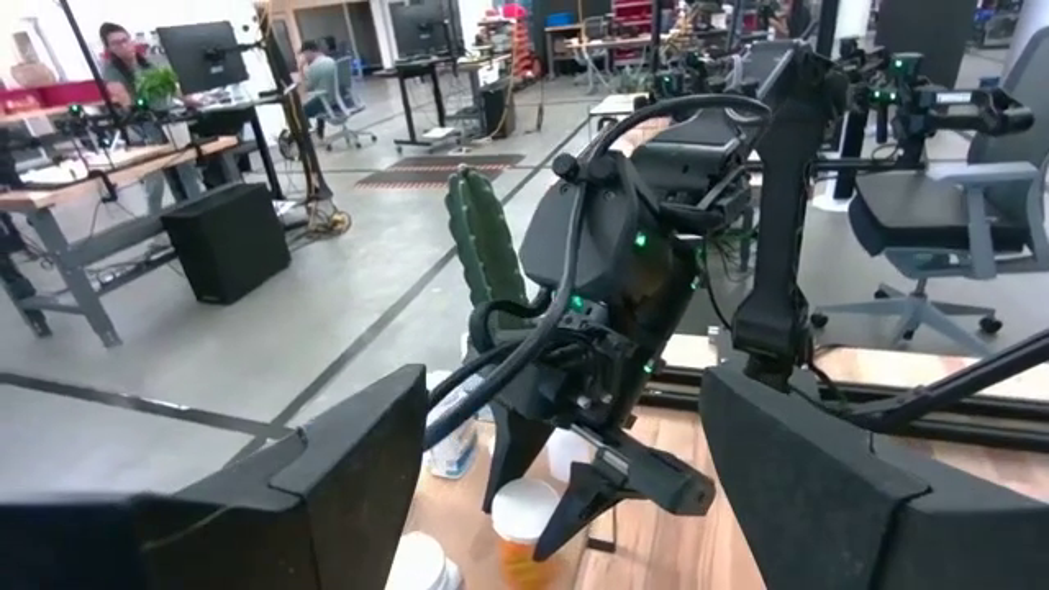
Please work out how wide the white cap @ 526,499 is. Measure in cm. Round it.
Just about 4cm.
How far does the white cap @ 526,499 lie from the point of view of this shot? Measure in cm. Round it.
Somewhere near 35cm.
